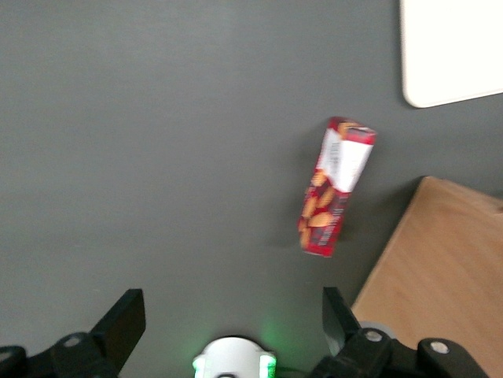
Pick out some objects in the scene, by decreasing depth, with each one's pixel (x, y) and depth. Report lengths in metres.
- white rectangular board: [452, 50]; 0.464 m
- wooden board: [440, 272]; 0.431 m
- red snack box: [347, 144]; 0.427 m

